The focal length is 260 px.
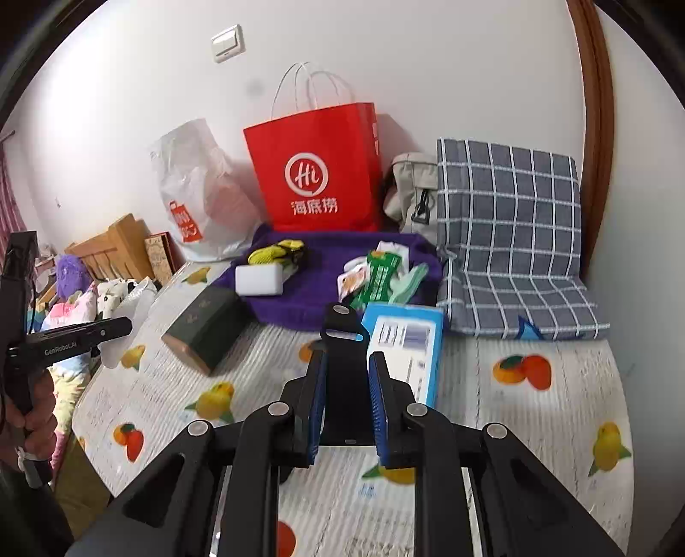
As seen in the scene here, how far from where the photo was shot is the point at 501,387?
248mm

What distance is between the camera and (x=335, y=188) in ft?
1.471

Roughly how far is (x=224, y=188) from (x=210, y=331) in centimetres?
31.6

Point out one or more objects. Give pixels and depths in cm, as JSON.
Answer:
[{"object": "checked cushion", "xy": [509, 239], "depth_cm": 35.2}, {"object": "black strap", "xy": [344, 364], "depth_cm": 11.8}, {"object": "cloth", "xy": [325, 274], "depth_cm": 45.9}]

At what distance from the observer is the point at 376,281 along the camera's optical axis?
39.0 centimetres

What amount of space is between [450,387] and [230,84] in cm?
73.9

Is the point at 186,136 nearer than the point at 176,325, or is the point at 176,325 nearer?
the point at 176,325

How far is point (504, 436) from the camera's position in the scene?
59 mm

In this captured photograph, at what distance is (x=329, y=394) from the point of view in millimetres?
107

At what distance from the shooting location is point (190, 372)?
334 millimetres

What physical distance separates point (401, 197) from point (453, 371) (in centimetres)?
31.2

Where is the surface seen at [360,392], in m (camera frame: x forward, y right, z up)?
(0.108, 0.006, -0.043)

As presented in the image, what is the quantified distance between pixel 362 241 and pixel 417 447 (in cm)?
44.4

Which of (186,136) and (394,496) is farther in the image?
(186,136)

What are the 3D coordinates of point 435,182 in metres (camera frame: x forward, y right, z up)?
(0.394, 0.146, 0.181)

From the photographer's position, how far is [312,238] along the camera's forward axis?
516mm

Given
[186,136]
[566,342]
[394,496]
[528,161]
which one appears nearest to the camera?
[394,496]

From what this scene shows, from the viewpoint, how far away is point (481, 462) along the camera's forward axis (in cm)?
5.6
